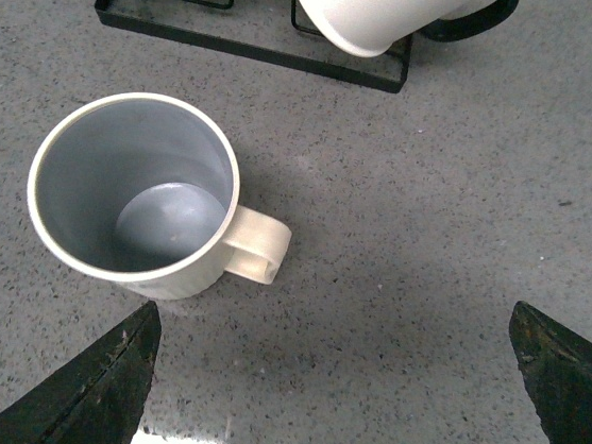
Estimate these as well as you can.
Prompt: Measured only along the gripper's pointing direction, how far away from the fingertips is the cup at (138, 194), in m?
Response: About 0.162 m

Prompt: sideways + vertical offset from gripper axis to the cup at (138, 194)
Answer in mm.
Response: Left 106 mm; down 52 mm

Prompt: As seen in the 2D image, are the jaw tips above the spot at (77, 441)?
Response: Yes

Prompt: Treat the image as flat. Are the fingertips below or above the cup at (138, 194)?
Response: Below

